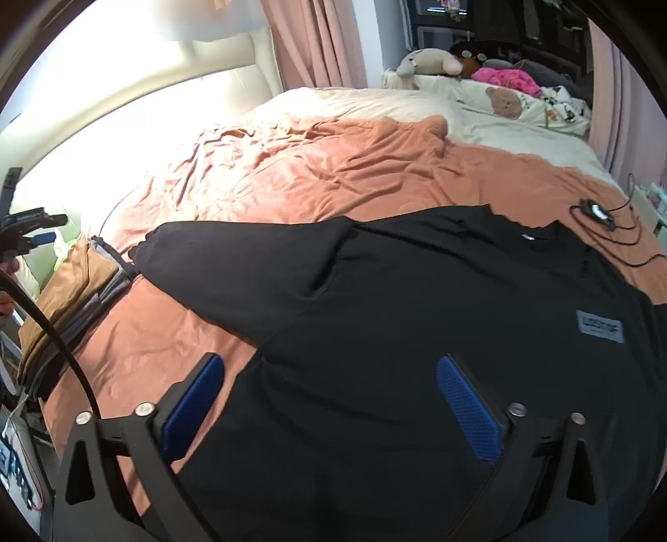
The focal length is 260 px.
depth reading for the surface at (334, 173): 498 mm
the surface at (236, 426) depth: 188 mm
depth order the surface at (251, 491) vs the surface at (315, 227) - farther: the surface at (315, 227)
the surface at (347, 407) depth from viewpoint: 194 mm
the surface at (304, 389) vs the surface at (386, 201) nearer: the surface at (304, 389)
